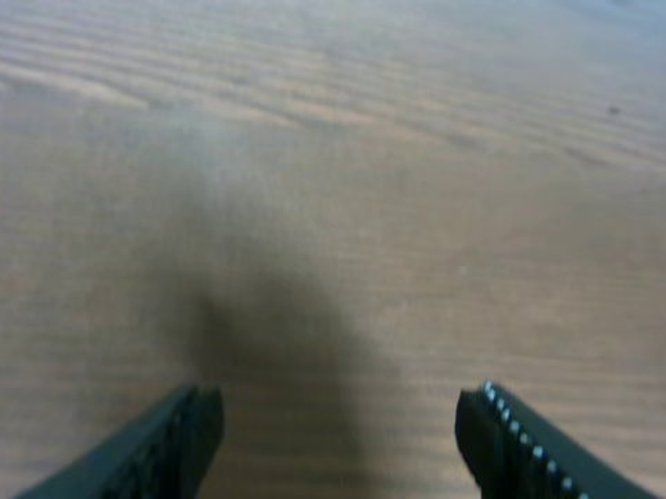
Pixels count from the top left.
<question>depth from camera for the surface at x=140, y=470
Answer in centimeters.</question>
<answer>The distance from the camera to the surface at x=140, y=470 is 6.7 centimetres.</answer>
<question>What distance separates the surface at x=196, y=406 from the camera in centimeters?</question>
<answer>Measured from the camera, the surface at x=196, y=406 is 9.1 centimetres away.</answer>
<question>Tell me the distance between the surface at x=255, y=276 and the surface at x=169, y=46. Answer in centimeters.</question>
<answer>Measured point to point, the surface at x=255, y=276 and the surface at x=169, y=46 are 15.2 centimetres apart.</answer>
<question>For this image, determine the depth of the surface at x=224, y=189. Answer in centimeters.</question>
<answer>The distance between the lens and the surface at x=224, y=189 is 20.3 centimetres.</answer>
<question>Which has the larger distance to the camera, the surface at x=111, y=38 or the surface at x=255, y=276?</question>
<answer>Of the surface at x=111, y=38 and the surface at x=255, y=276, the one with the larger depth is the surface at x=111, y=38.</answer>
